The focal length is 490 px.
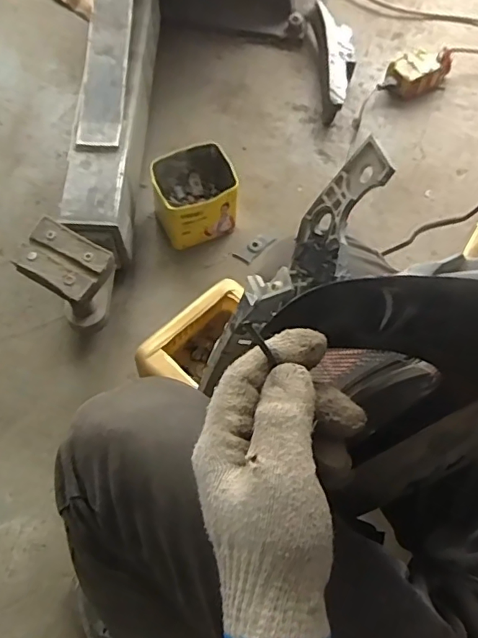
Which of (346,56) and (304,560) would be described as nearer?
(304,560)

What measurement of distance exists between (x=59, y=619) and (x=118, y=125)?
0.780 meters

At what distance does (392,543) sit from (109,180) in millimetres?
691

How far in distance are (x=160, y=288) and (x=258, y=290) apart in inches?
22.63

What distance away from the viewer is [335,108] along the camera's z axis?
1086 mm

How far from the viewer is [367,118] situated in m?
1.124

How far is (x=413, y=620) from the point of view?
0.275m

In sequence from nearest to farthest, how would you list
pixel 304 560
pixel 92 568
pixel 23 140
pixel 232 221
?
pixel 304 560
pixel 92 568
pixel 232 221
pixel 23 140

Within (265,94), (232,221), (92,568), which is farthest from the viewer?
(265,94)

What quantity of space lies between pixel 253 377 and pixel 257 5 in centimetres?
123.8

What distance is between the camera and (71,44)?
3.913ft

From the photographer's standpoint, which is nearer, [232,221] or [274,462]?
[274,462]

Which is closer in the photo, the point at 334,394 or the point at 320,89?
the point at 334,394

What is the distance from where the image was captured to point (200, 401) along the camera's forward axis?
1.069 ft

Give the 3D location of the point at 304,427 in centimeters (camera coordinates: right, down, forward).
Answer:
(3.0, 5.3, 22.4)

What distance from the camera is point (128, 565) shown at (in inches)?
11.72

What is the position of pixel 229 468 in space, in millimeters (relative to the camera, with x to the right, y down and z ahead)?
(-5, 73, 224)

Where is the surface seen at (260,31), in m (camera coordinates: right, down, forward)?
(0.036, -0.576, 1.225)

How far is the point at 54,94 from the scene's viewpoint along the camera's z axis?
1140 mm

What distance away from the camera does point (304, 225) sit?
12.92 inches

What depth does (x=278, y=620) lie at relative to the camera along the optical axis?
199 millimetres

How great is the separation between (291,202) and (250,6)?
530 mm

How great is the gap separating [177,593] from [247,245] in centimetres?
73.3
